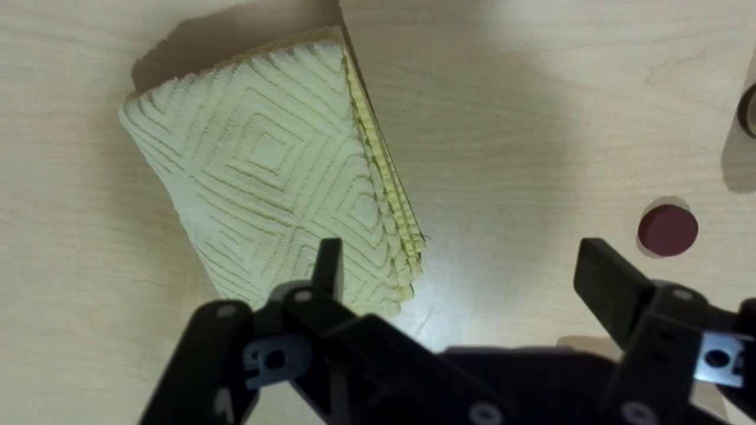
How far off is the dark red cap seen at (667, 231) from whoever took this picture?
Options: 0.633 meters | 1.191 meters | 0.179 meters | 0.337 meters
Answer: 0.337 meters
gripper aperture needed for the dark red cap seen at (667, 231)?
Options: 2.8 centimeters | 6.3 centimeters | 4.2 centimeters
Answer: 4.2 centimeters
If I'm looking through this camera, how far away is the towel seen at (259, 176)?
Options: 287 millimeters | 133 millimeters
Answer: 287 millimeters
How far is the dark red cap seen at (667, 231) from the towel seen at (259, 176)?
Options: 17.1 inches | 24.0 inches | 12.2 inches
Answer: 12.2 inches
